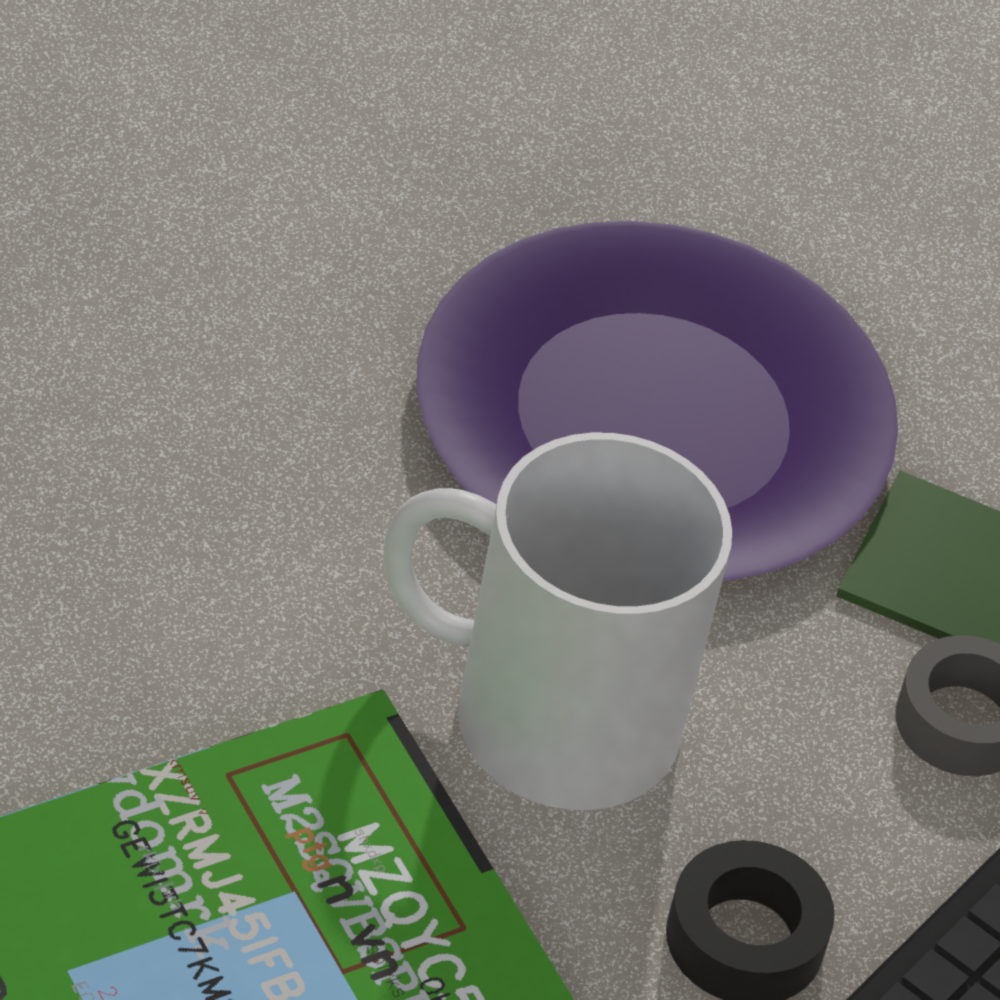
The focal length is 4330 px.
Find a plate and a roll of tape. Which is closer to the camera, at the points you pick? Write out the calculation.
Plate: at (666, 375), depth: about 161.8 cm
Roll of tape: at (767, 887), depth: about 146.0 cm
Comparison: 146.0 < 161.8
Closer to the camera: roll of tape
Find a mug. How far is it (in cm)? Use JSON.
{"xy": [561, 656], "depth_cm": 142.5}
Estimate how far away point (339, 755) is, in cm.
147.1
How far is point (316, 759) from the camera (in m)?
1.469
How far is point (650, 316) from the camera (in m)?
1.637
